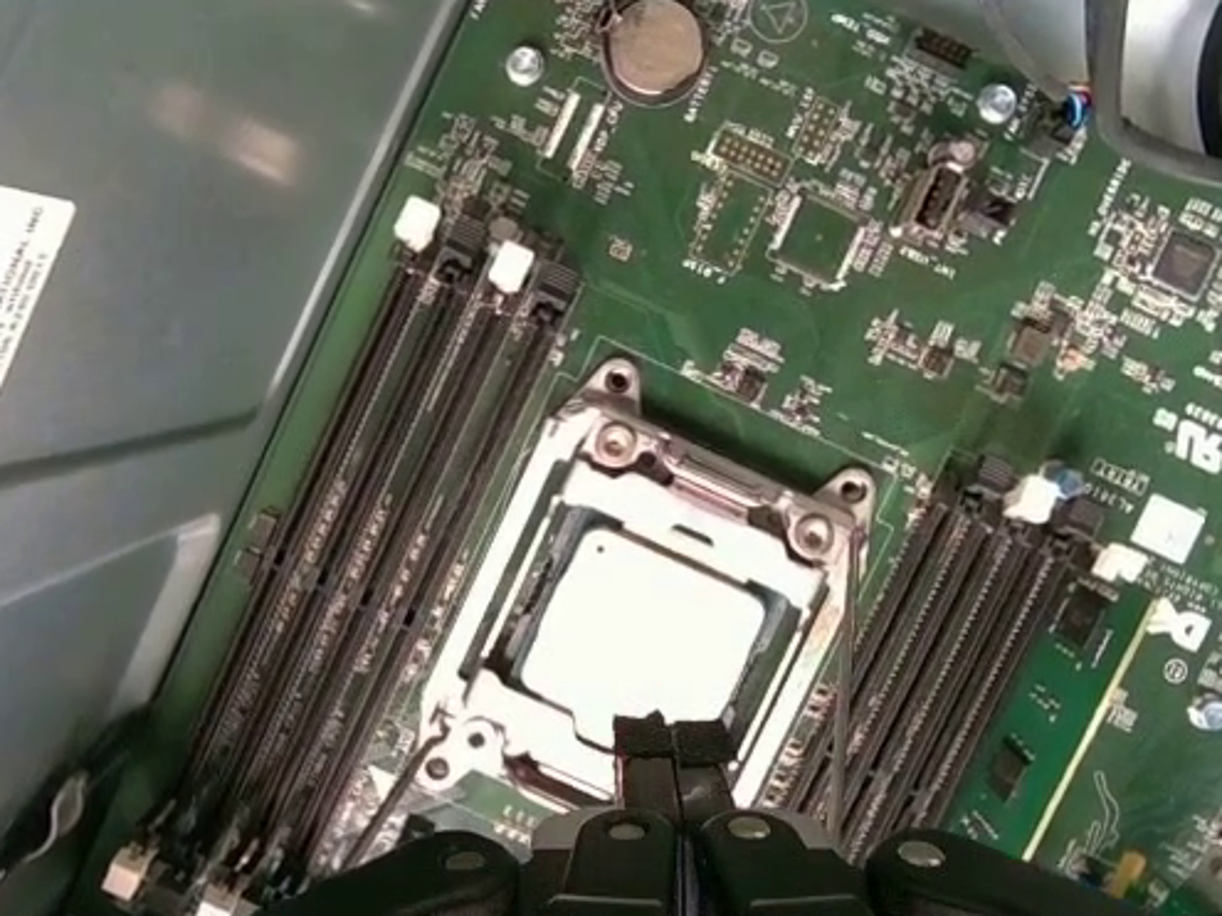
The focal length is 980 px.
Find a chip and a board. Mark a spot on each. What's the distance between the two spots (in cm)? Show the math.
Chip: pixel (650, 625), depth ≈ 20.4 cm
Board: pixel (810, 95), depth ≈ 20.8 cm
Gap in the image plane ≈ 11.7 cm
Depth gap = 20.8 - 20.4 = 0.4 cm
Distance = √(gap in the image plane² + depth gap²) = √(11.7² + 0.4²) = 11.7 cm
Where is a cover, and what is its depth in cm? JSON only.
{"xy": [494, 625], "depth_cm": 20.7}
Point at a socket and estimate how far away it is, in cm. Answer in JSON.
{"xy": [719, 467], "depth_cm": 20.6}
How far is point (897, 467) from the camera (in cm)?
21.1
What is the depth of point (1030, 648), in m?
0.206
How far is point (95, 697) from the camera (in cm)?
19.7
